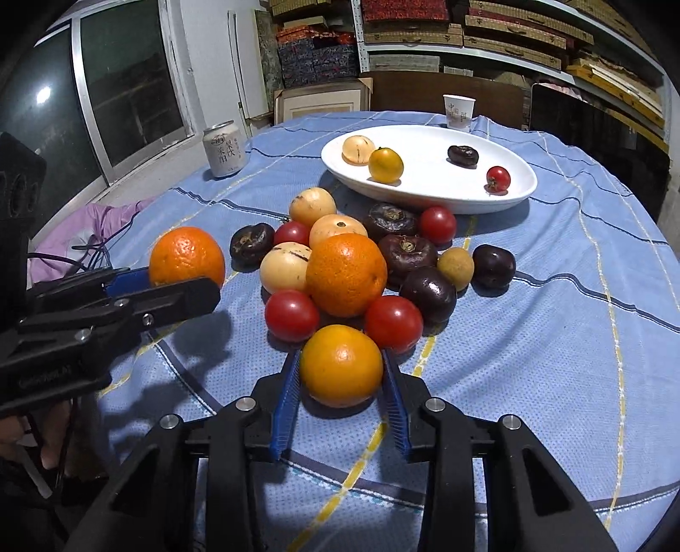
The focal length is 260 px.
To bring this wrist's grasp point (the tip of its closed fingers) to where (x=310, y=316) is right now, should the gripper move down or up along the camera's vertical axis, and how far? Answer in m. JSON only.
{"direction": "up", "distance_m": 0.022}

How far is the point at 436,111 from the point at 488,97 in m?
0.306

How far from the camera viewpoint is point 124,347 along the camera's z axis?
0.241 ft

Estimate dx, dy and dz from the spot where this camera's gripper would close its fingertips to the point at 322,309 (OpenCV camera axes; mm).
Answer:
(-13, -24, 26)

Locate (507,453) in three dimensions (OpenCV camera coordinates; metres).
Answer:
(0.047, 0.046, 0.052)

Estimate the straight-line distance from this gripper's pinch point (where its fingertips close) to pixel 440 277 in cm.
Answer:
7.0

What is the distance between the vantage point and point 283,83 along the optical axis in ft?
4.541

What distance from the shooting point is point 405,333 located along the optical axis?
12.1 cm

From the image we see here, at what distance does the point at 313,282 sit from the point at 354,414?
0.233 feet

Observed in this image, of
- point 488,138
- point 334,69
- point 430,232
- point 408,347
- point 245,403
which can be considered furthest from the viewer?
point 334,69

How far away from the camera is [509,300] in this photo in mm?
150

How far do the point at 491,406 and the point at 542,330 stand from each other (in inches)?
2.58

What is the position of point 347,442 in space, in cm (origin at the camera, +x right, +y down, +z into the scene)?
(0.2, 6.9, 10.4)

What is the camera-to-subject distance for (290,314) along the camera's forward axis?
13.7 cm

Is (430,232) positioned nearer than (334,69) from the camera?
Yes

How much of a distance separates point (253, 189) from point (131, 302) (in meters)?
0.277

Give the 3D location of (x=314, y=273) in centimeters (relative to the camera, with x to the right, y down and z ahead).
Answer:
(-1.5, -0.9, 13.8)

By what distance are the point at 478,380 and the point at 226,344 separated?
149 mm

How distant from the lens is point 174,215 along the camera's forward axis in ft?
0.995

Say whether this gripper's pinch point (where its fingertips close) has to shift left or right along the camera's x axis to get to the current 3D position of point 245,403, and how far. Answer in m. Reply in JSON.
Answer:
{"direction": "left", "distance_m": 0.033}

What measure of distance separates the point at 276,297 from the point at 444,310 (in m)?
0.093

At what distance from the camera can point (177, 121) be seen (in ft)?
3.303

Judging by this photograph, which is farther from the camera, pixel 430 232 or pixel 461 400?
pixel 430 232

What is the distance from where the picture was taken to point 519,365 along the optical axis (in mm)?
118

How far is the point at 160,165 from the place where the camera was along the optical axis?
39.08 inches

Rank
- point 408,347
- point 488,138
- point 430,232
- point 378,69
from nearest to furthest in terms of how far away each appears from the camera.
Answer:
point 408,347 → point 430,232 → point 488,138 → point 378,69

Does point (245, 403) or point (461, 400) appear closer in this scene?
point (245, 403)
